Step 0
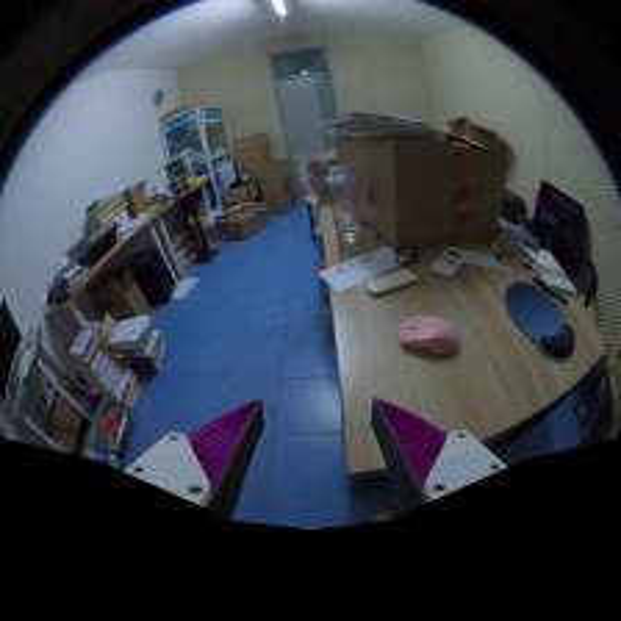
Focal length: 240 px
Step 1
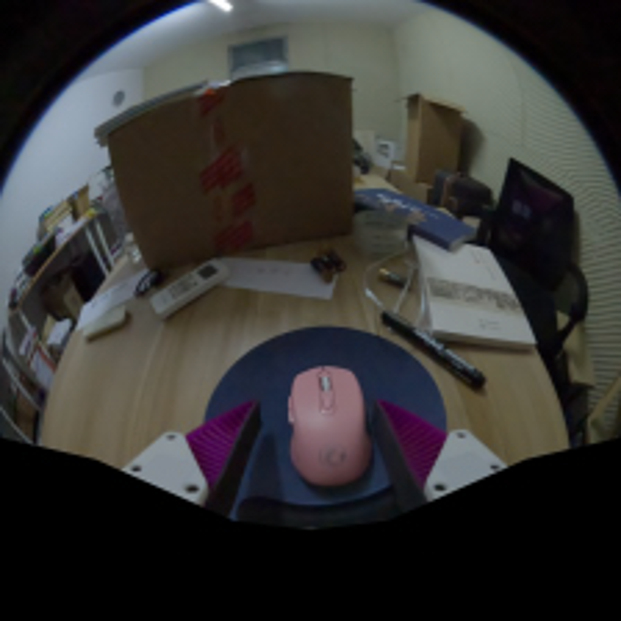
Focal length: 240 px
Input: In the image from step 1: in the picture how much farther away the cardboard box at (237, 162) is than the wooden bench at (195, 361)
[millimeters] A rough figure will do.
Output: Roughly 52 mm farther from the camera.
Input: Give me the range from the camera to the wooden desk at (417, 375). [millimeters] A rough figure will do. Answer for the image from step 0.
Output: About 344 mm from the camera.
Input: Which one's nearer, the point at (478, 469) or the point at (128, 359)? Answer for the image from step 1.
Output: The point at (478, 469) sits closer.
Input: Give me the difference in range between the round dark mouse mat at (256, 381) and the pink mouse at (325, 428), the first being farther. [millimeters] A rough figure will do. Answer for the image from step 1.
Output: About 71 mm further away.
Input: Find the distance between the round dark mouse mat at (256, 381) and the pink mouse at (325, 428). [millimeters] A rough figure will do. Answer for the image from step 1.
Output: It comes to 98 mm.
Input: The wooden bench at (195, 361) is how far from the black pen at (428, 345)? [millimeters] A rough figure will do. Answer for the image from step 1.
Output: It comes to 266 mm.
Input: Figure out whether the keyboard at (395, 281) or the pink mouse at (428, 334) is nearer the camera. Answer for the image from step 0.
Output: The pink mouse sits closer.
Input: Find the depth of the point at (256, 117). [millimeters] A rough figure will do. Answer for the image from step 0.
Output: The camera is 2766 mm from the point at (256, 117).
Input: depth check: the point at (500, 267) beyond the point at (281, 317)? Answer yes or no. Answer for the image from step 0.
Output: no
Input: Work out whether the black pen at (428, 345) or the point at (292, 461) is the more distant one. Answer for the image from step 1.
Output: Probably the black pen at (428, 345).
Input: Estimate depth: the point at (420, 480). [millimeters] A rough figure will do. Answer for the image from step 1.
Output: About 66 mm from the camera.
